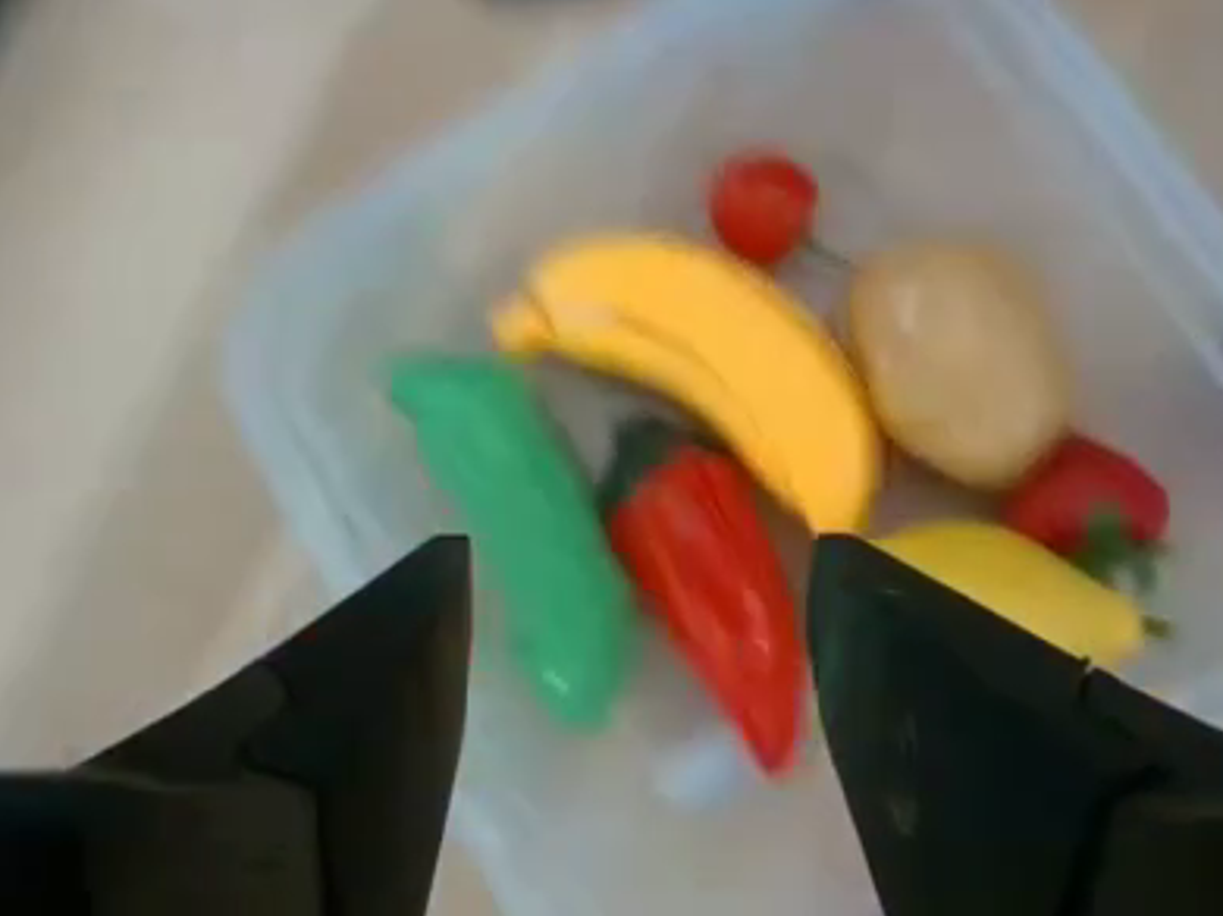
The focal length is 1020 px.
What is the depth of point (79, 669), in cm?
25.5
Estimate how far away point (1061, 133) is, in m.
0.243
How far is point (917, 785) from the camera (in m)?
0.081
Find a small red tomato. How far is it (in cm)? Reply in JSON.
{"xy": [766, 202], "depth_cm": 23.2}
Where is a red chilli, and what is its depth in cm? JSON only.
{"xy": [713, 591], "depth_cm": 21.6}
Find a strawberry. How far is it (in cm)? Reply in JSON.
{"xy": [1092, 494], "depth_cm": 20.4}
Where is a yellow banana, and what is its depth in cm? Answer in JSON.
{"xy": [713, 356], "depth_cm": 21.6}
